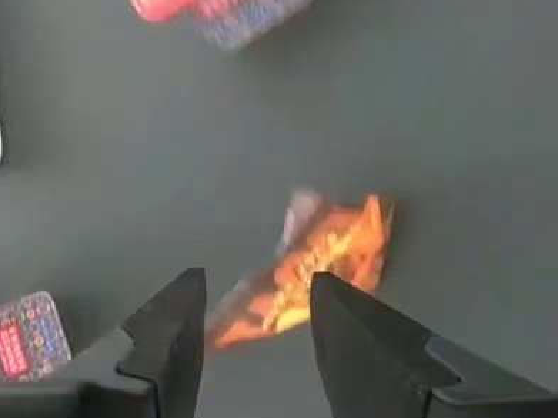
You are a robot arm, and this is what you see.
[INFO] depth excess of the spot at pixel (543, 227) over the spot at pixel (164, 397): 16.3 centimeters
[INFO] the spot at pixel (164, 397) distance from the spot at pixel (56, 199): 32.5 centimeters
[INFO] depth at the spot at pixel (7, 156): 36.1 centimeters
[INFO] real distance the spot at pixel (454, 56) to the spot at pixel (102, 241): 25.6 centimeters
